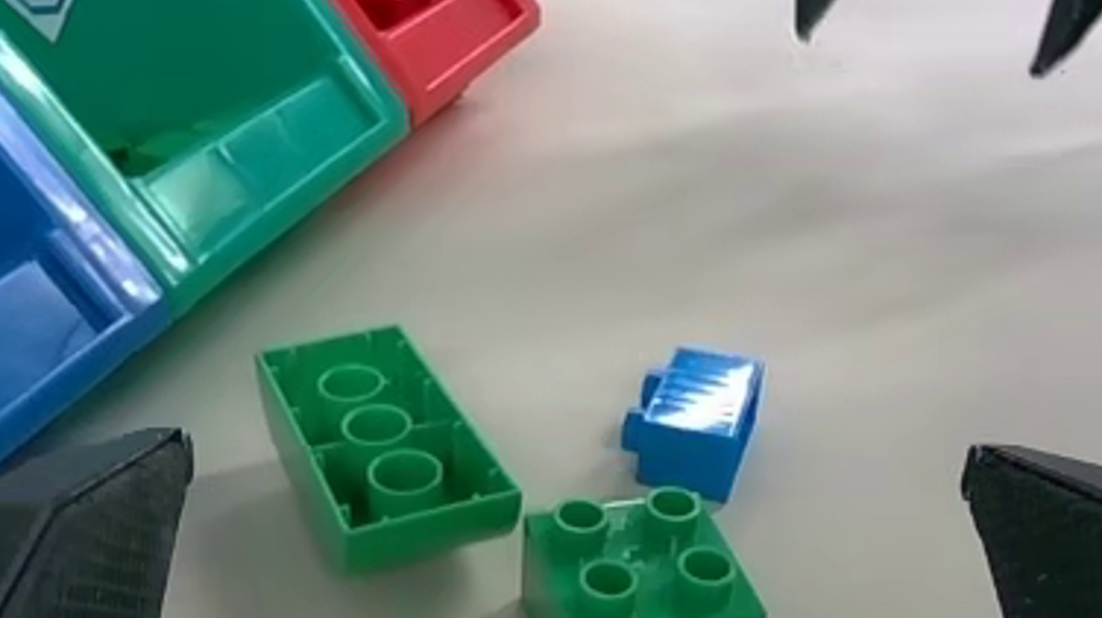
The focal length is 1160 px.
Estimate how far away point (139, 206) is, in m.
0.242
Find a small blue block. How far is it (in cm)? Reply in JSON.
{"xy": [690, 429], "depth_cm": 22.8}
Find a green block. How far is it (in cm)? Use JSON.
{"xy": [397, 478], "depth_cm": 20.9}
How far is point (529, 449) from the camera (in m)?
0.246
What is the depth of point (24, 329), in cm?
21.1
